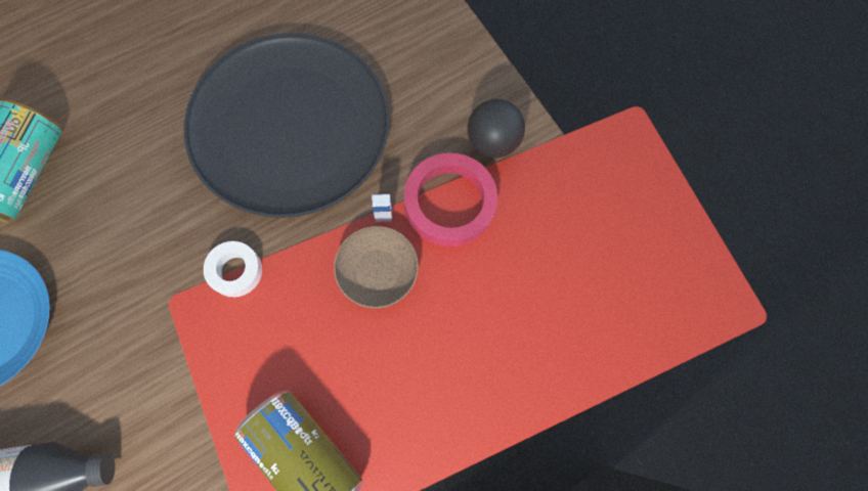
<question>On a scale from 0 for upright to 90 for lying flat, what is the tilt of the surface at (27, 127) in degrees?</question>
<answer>47 degrees.</answer>
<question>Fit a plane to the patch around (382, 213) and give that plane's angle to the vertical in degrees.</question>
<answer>0 degrees.</answer>
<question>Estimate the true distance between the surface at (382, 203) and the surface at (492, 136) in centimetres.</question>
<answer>14 centimetres.</answer>
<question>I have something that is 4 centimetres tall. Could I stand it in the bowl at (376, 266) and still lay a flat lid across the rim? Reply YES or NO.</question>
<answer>NO.</answer>
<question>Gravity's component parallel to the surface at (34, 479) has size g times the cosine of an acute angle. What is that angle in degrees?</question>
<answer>61 degrees.</answer>
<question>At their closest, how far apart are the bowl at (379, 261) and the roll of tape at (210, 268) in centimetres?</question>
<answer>8 centimetres.</answer>
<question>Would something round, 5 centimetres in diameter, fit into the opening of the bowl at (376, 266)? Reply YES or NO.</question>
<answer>YES.</answer>
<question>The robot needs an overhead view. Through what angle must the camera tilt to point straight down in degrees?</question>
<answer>16 degrees.</answer>
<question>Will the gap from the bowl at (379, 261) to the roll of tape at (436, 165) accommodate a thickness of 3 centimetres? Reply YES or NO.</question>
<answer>NO.</answer>
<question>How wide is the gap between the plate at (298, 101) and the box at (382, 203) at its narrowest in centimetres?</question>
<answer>3 centimetres.</answer>
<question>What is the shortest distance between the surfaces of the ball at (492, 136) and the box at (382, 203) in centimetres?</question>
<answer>12 centimetres.</answer>
